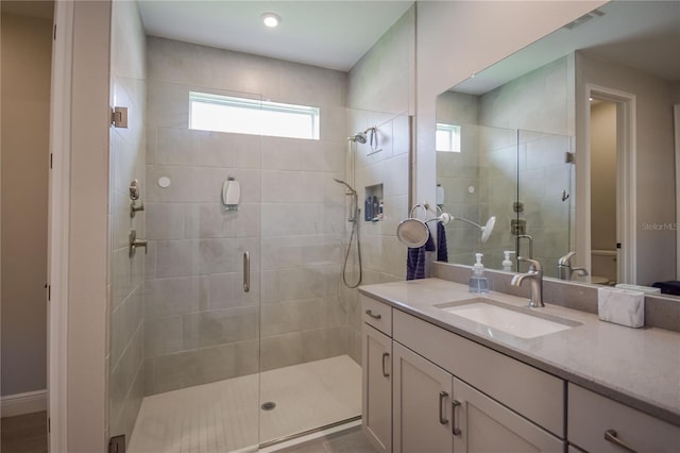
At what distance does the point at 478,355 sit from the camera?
38.9 inches

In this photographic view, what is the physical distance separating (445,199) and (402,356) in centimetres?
102

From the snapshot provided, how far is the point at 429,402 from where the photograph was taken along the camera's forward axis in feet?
3.97

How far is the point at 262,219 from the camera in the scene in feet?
8.06

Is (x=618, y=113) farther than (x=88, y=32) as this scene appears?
No

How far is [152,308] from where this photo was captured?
2223 mm

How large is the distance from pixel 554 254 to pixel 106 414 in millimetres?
2165

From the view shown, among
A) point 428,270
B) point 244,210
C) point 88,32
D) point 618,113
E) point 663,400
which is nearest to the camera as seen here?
point 663,400

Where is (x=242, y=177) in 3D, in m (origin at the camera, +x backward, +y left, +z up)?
(-2.39, 0.76, 0.39)

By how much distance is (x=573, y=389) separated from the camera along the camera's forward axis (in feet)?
2.40

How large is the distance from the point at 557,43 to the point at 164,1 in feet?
7.82

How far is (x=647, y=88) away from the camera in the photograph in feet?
3.53

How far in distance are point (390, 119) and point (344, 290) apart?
152 cm

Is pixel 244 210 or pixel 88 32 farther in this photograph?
pixel 244 210

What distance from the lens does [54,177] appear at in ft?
4.37

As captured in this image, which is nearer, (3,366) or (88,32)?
(88,32)

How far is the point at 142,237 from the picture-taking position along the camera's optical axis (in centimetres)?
209

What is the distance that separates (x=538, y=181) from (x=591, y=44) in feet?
1.86

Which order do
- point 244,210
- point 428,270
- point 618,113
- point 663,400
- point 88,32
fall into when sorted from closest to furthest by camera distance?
point 663,400 < point 618,113 < point 88,32 < point 428,270 < point 244,210

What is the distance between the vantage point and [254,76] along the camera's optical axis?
9.00ft

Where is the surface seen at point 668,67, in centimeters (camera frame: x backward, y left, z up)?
(-101, -109, 53)

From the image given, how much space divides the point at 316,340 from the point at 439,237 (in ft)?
4.93

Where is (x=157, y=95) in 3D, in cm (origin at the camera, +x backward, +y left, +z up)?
(-217, 129, 93)
